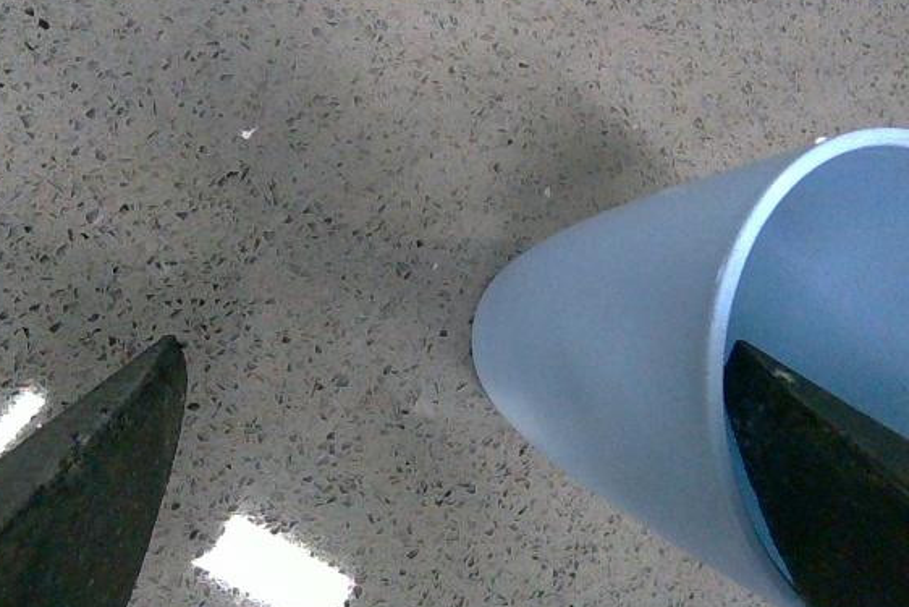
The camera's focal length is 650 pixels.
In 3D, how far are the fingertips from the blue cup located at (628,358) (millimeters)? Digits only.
29
